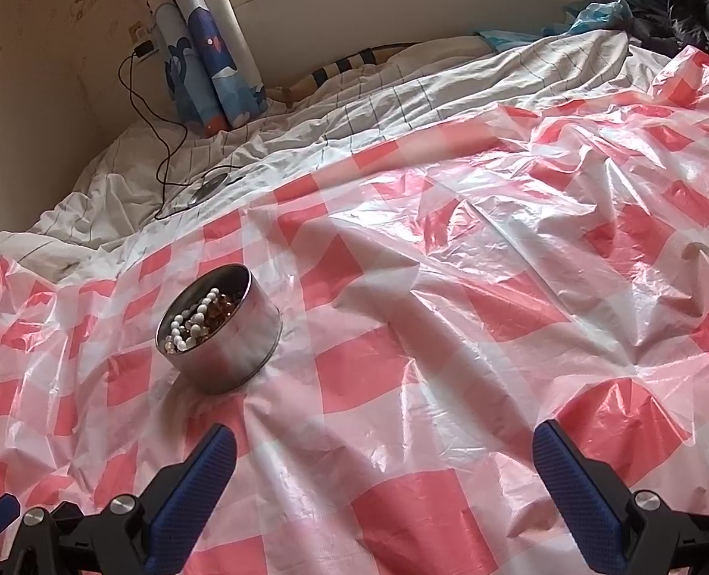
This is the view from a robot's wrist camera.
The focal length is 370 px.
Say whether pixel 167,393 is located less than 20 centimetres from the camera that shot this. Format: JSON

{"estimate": false}

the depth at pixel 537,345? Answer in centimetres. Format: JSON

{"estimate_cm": 18.6}

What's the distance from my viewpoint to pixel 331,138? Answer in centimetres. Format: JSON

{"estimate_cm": 70.5}

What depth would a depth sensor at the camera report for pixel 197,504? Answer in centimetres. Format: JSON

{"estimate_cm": 7.7}

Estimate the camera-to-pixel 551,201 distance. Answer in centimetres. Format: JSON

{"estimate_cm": 26.5}

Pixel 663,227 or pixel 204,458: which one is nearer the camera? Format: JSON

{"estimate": "pixel 204,458"}

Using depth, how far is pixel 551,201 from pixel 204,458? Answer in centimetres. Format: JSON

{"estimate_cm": 29.5}

